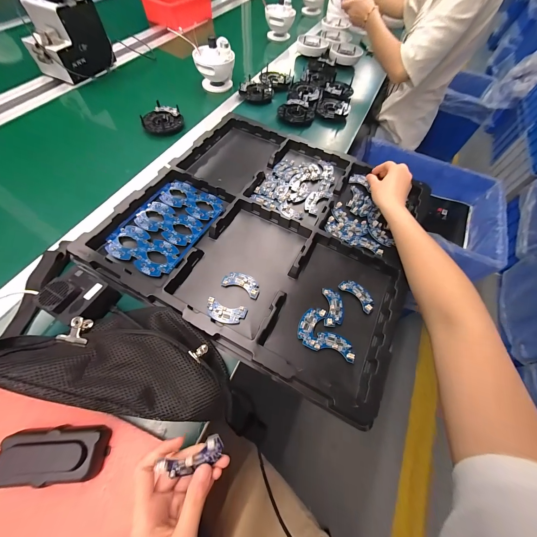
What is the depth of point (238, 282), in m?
0.38
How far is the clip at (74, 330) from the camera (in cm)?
30.6
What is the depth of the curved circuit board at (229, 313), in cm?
36.1
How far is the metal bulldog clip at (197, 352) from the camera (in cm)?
30.0
